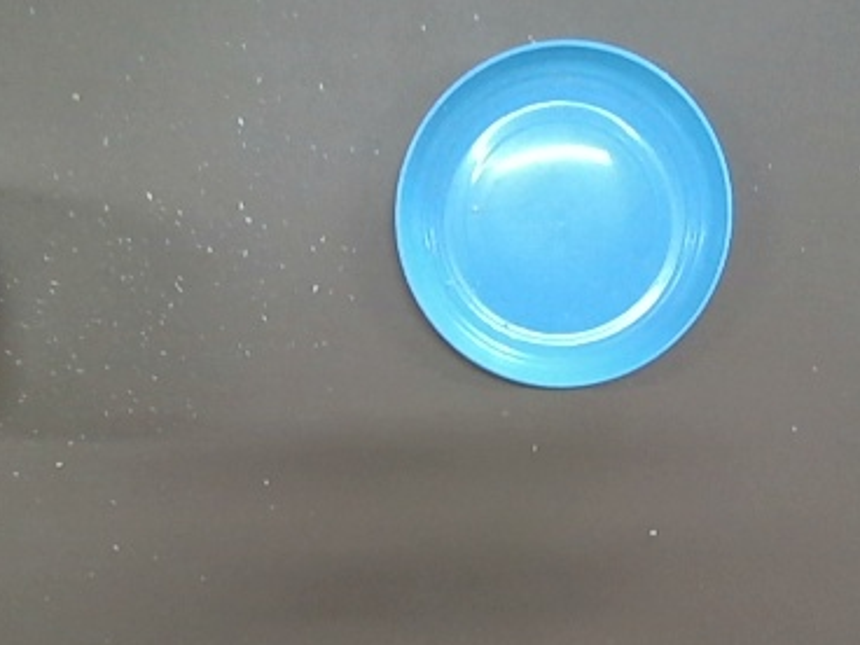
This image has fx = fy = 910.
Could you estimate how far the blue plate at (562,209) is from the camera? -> 21.5 in
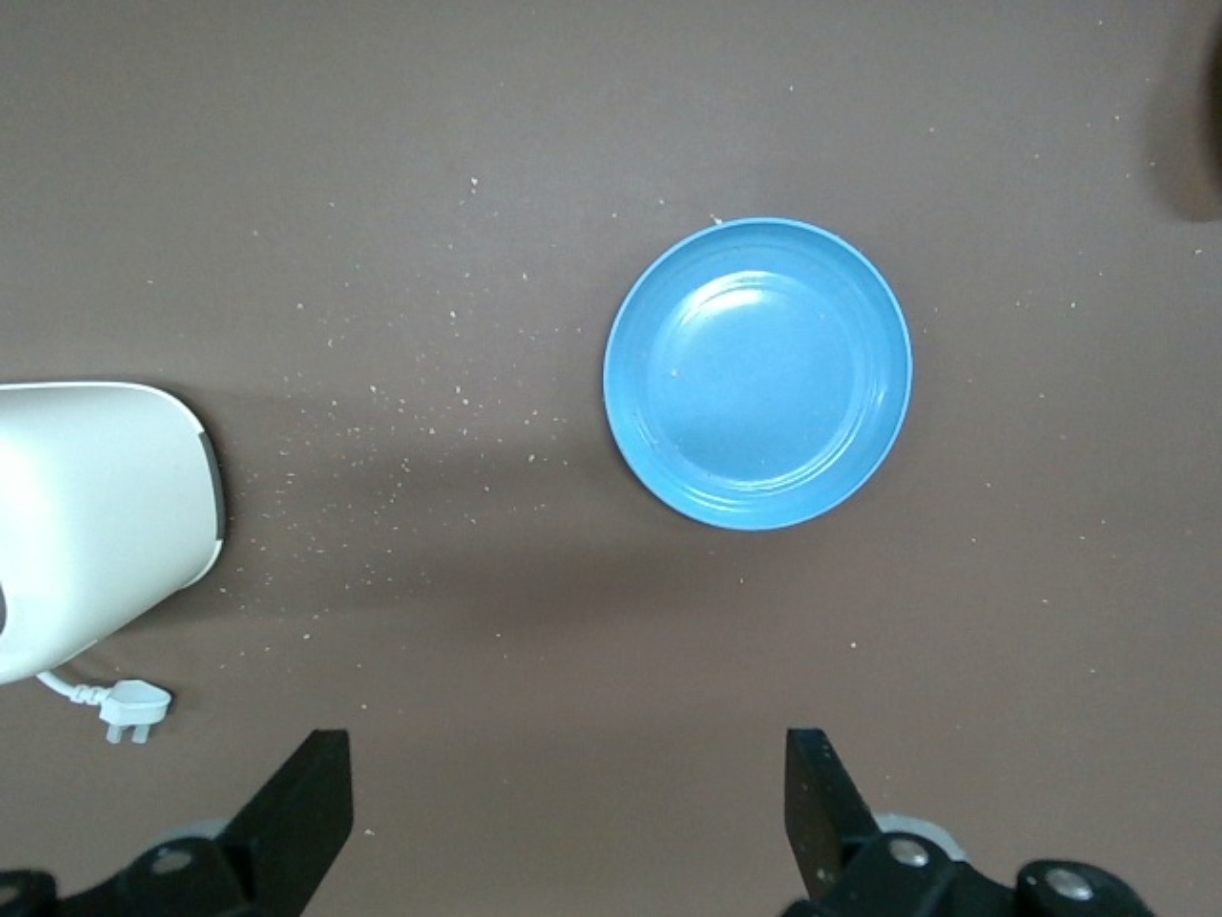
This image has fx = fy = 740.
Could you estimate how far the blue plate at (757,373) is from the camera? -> 19.2 in
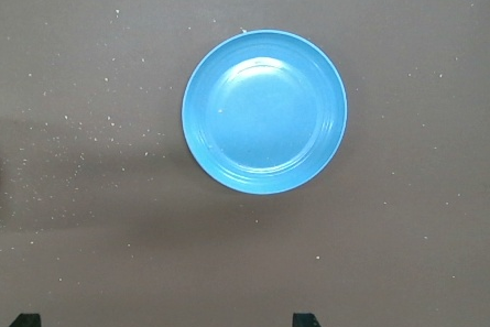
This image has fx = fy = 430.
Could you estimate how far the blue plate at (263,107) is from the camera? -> 20.9 in
